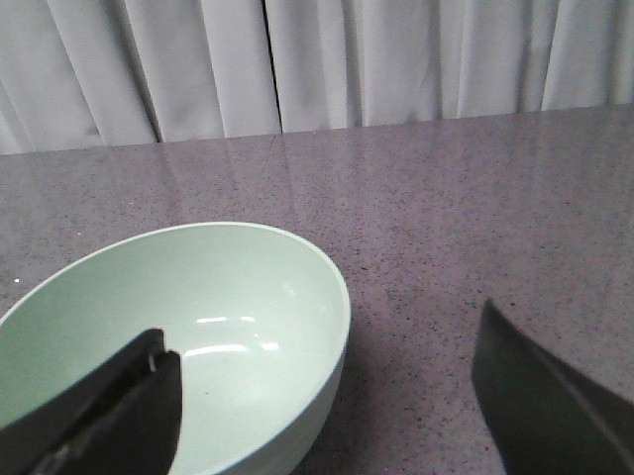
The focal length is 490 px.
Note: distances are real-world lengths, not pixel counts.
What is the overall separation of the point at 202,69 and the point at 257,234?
46.8 centimetres

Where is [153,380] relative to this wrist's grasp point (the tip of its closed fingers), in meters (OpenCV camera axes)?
(-0.036, -0.001, -0.017)

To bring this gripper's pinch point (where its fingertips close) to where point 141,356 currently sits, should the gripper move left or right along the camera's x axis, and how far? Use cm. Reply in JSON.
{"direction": "left", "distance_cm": 3.7}

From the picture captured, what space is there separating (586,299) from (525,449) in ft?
1.109

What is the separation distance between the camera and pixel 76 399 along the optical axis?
82 mm

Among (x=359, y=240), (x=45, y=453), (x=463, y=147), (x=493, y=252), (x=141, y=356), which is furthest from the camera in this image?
(x=463, y=147)

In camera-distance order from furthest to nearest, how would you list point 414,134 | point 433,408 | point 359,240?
1. point 414,134
2. point 359,240
3. point 433,408

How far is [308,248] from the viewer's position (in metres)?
0.308

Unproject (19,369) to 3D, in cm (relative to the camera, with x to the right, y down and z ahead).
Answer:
(-16.5, 8.0, 27.5)

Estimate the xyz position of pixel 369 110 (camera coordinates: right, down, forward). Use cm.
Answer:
(8.4, -17.3, 72.8)

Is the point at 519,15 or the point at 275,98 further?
the point at 275,98

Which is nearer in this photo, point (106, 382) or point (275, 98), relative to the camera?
point (106, 382)

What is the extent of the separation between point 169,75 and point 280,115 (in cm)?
17.0

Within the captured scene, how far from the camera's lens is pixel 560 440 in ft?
0.256

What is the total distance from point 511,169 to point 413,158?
0.389ft

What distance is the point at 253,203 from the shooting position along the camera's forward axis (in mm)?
573

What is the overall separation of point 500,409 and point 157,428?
7.1cm

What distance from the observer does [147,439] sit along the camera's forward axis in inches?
3.84

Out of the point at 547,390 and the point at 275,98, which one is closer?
the point at 547,390

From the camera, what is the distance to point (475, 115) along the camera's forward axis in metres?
0.729

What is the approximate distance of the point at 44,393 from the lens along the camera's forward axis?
0.936 feet

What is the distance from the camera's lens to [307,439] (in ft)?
0.738

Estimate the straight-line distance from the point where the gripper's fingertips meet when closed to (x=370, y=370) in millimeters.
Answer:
239

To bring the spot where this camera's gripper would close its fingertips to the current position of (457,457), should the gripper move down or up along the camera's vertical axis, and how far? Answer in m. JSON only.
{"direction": "down", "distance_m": 0.101}

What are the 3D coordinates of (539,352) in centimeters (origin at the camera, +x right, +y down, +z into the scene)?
(4.3, 2.4, 9.3)

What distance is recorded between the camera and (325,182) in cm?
59.9
